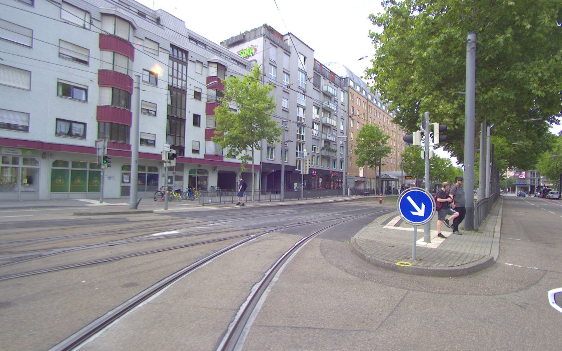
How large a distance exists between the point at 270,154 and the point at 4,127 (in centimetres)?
2830

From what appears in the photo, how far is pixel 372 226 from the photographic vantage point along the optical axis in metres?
10.5

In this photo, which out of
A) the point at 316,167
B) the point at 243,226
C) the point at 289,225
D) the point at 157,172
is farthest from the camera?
the point at 316,167

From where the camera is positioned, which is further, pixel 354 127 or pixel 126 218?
pixel 354 127

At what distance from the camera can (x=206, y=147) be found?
3166 cm

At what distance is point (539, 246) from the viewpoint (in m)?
7.60

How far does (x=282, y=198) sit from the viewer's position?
77.5 ft

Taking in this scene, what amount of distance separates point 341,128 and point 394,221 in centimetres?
5123

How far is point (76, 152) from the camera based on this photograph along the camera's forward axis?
862 inches

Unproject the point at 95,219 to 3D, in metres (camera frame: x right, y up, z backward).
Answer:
(-6.69, -1.43, -10.26)

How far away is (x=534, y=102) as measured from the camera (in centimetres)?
1212

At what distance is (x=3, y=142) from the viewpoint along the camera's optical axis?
58.1 feet

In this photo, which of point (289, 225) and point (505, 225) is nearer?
point (289, 225)

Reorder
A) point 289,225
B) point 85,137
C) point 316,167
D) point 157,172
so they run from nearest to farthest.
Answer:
point 289,225
point 85,137
point 157,172
point 316,167

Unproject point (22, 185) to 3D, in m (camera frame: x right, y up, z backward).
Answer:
(-17.68, -0.47, -19.52)

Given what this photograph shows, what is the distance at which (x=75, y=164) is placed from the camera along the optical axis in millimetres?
22096

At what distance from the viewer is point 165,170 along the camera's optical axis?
1107 inches

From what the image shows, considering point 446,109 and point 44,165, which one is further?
point 44,165

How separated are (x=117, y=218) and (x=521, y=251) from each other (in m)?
12.3

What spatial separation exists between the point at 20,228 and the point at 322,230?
8620 millimetres

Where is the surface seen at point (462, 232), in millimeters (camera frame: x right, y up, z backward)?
(5810, -1724, -9327)

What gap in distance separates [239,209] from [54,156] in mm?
15437

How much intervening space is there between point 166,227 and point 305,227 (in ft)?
14.7
